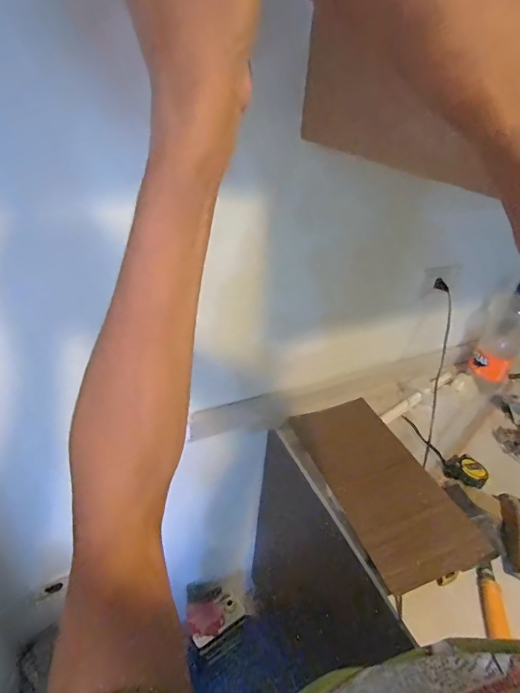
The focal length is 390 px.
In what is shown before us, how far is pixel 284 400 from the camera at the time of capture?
1003mm

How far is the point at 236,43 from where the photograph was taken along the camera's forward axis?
6.27 inches

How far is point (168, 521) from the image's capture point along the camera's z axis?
1255 millimetres

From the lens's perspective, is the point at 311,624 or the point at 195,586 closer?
the point at 311,624

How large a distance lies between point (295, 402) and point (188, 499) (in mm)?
543

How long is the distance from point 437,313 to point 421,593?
59.8cm

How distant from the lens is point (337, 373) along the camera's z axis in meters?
1.021

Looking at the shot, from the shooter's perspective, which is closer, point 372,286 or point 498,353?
point 372,286

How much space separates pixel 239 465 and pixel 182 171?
1.251 metres

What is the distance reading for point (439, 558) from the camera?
2.263 ft

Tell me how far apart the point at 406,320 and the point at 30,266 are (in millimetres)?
807

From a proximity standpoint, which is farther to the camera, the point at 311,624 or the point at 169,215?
the point at 311,624

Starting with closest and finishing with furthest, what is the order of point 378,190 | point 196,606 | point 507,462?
point 378,190, point 507,462, point 196,606

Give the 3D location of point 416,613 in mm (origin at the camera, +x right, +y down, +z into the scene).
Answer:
(245, 418, 617)

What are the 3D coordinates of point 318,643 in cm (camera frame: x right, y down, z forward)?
(13.1, 67.0, 88.9)

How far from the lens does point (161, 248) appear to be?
195 mm

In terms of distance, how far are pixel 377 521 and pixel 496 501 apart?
26.0cm

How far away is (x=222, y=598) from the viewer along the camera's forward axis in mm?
1218

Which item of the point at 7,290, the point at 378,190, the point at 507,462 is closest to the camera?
the point at 7,290

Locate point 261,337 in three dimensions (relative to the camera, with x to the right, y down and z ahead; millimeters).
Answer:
(3, -22, 971)

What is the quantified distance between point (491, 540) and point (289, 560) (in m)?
0.479

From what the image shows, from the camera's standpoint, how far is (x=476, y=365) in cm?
107.5

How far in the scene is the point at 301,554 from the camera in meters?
0.960
